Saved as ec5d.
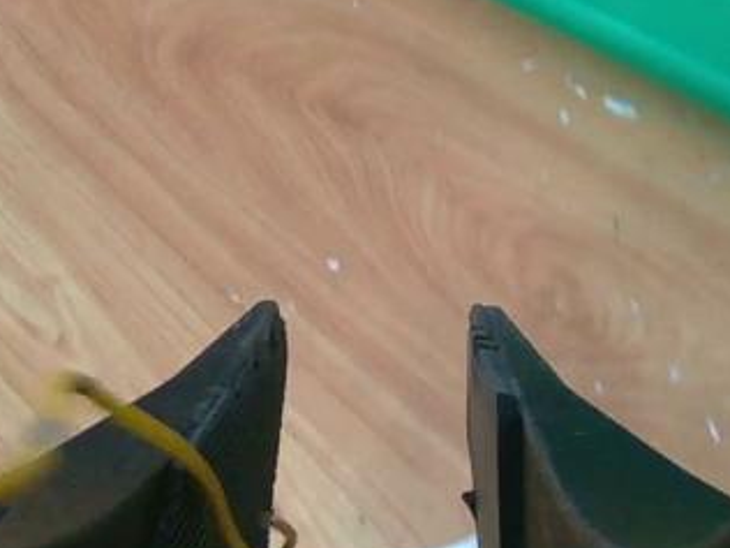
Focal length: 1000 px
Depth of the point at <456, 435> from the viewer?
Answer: 22 centimetres
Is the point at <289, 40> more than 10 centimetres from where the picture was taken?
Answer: Yes
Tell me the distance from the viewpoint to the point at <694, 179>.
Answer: 22 centimetres
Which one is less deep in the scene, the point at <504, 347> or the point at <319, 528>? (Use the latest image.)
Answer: The point at <504, 347>
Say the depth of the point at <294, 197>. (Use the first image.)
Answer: 25 centimetres
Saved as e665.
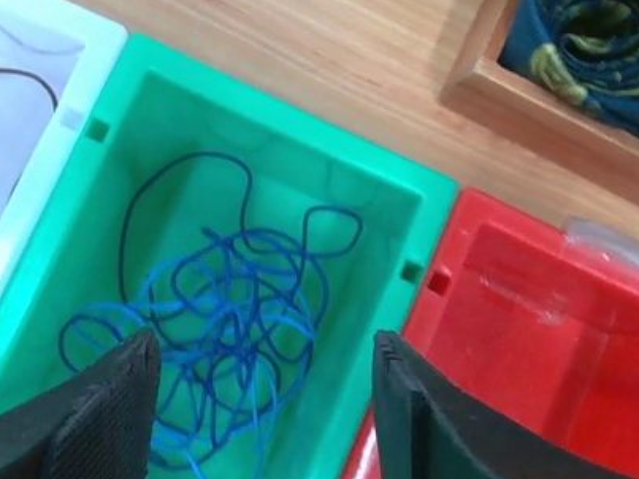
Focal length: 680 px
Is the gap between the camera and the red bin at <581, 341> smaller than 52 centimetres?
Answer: Yes
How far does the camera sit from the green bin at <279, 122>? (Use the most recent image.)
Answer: 23 centimetres
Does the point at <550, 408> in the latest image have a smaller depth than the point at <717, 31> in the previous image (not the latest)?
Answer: No
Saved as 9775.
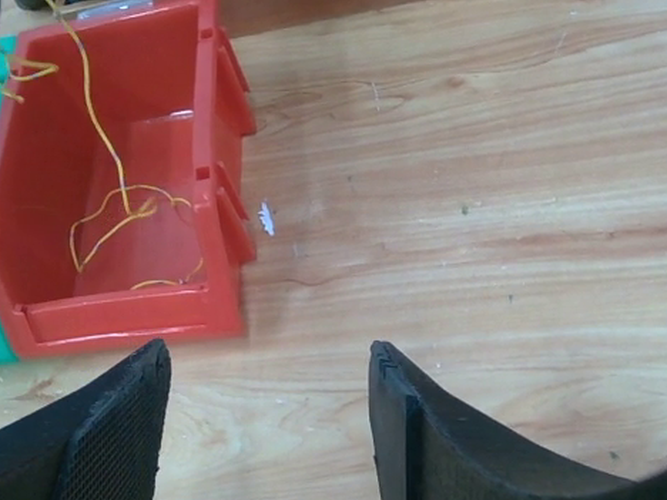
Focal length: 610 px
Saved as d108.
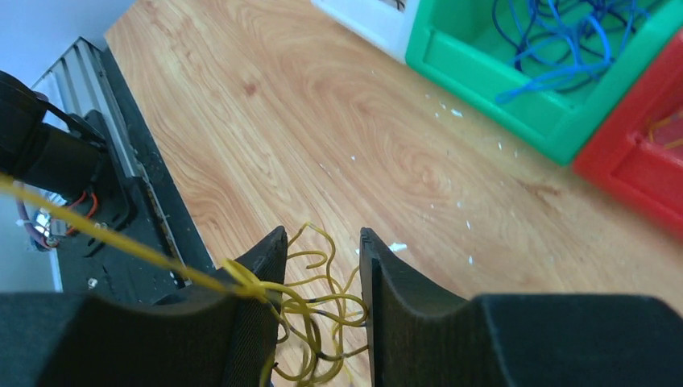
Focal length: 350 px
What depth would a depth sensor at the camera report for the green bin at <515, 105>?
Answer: 18 centimetres
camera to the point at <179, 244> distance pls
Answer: 31 centimetres
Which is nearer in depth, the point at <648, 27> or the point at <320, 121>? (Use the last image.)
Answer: The point at <648, 27>
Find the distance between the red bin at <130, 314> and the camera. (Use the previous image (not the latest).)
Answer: 29 centimetres
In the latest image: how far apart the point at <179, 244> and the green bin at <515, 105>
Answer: 29 centimetres
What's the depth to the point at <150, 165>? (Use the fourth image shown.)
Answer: 37 centimetres
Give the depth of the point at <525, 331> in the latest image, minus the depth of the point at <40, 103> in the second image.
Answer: -26 centimetres
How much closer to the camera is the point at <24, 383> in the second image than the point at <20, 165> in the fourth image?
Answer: 7 centimetres
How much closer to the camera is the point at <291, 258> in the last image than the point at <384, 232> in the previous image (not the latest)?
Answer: 8 centimetres
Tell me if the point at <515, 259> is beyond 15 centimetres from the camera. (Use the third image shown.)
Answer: Yes
